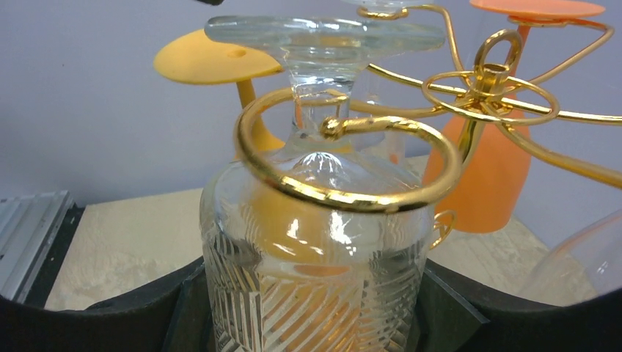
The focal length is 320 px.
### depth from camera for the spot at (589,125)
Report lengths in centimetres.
41.7cm

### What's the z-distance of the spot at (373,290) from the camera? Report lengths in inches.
2.8in

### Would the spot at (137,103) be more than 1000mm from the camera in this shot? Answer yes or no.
No

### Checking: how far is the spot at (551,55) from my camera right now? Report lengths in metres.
0.452m

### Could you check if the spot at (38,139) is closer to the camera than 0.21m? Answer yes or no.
No

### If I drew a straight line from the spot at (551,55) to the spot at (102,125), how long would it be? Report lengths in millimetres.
681mm

